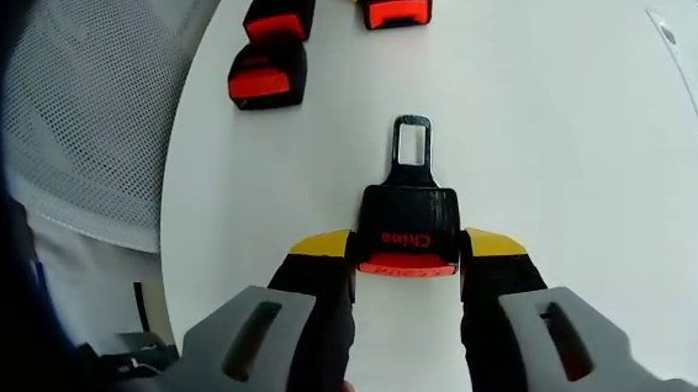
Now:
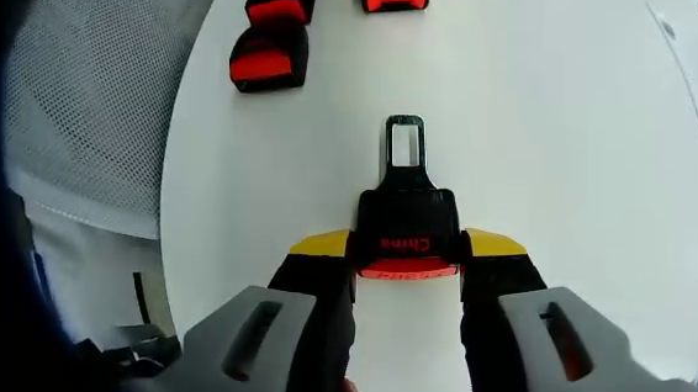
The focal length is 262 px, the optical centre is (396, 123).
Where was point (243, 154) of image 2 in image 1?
[244, 170]
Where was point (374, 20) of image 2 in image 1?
[376, 36]
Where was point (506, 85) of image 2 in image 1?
[508, 97]
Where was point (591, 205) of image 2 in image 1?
[596, 214]
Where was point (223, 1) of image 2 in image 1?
[223, 13]
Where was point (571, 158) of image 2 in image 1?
[575, 168]
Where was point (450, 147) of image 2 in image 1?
[452, 161]
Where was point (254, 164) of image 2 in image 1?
[255, 180]
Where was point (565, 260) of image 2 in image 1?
[571, 271]
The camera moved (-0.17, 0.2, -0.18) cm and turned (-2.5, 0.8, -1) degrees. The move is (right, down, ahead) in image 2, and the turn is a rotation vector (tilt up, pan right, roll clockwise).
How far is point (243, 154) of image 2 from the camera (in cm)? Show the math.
Same point in image 1: (244, 170)
Lens distortion: too large to triangulate
Estimated depth ≈ 14.5 cm
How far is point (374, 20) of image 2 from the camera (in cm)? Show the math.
Same point in image 1: (376, 36)
Lens distortion: small
Without the rotation = (376, 36) rotated by (2.5, -0.8, 1) degrees = (374, 23)
Parallax in y = 23 - 20 = 3 px, too small to triangulate
Estimated depth ≈ 18.6 cm
